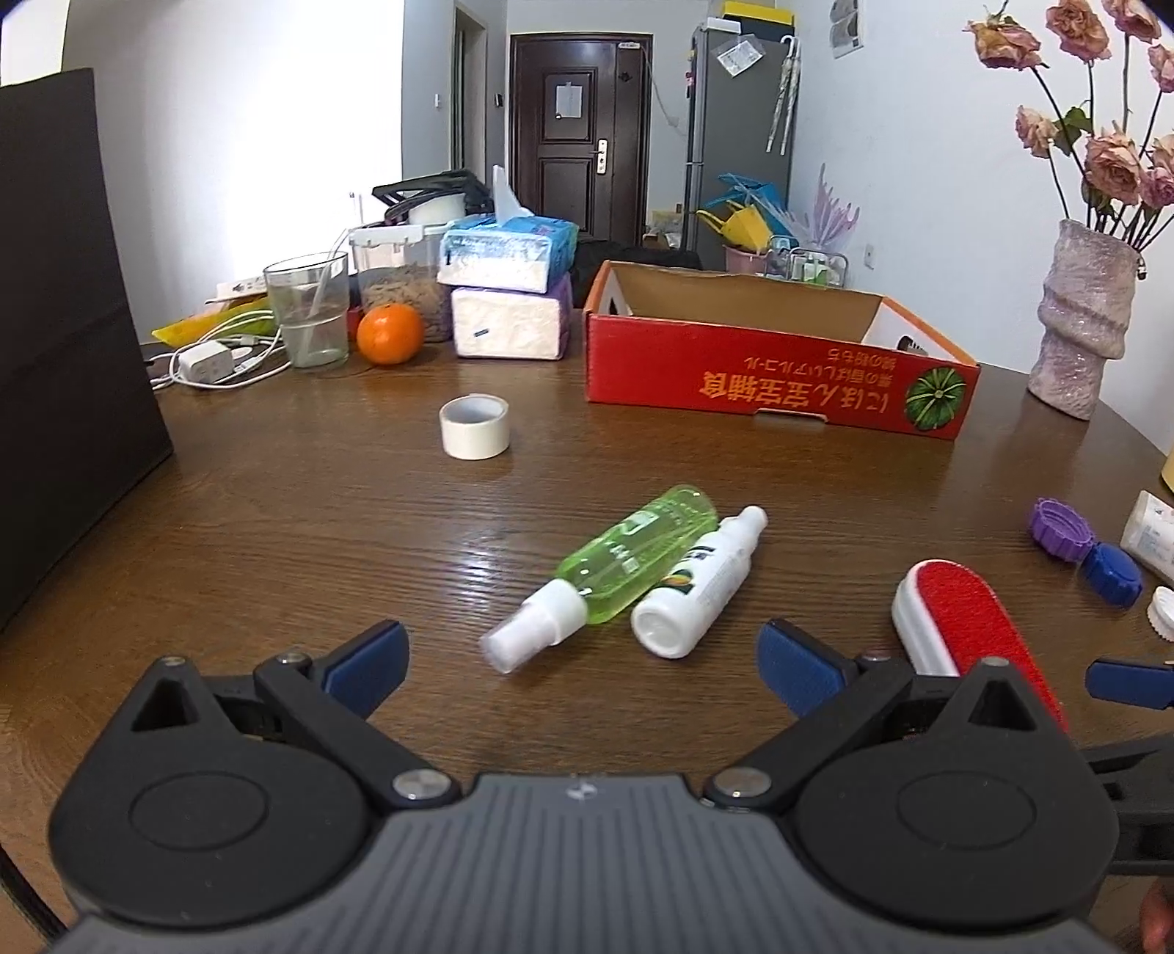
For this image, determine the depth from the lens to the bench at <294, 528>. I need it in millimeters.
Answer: 279 millimeters
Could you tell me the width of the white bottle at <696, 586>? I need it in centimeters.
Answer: 2.7 centimeters
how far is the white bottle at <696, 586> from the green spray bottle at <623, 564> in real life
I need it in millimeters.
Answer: 32 millimeters
